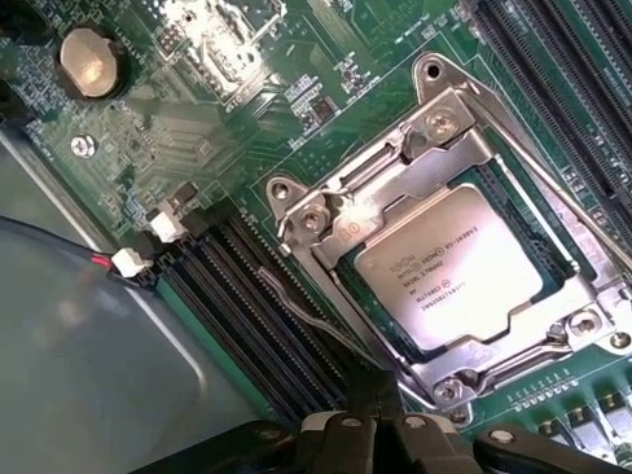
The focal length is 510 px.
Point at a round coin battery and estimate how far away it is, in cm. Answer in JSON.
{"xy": [91, 61], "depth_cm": 15.4}
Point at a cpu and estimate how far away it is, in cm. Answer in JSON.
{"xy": [456, 266], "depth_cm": 14.6}
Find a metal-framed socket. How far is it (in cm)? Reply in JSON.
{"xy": [307, 220], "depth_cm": 15.4}
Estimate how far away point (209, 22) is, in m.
0.147
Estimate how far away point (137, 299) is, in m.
0.179
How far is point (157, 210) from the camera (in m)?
0.171
